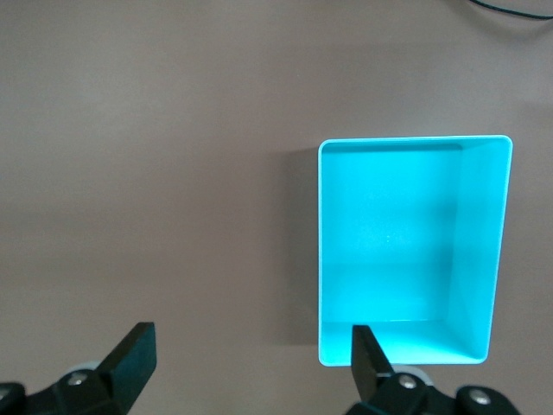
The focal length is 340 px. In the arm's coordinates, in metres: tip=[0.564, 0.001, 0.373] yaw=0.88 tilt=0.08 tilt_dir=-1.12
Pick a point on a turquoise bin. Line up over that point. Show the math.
Turquoise bin: at (411, 207)
Going straight down, the gripper lands at: (276, 203)
Error right in the image ~ 0.214 m
Error up in the image ~ -0.009 m
Image right, in the arm's axes = (cos(yaw), sin(yaw)) = (cos(0.88), sin(0.88)) = (0.637, 0.771)
Image up, in the arm's axes = (-sin(yaw), cos(yaw)) = (-0.771, 0.637)
Move = error right * image right + error up * image up = 0.214 * (0.637, 0.771) + (-0.009) * (-0.771, 0.637) = (0.143, 0.159) m
New position = tip + move = (0.564, 0.001) + (0.143, 0.159) = (0.707, 0.160) m
Distance to move = sqrt(0.143**2 + 0.159**2) = 0.214 m
Already lined up (within 0.02 m)? 0.214 >= 0.02, so no
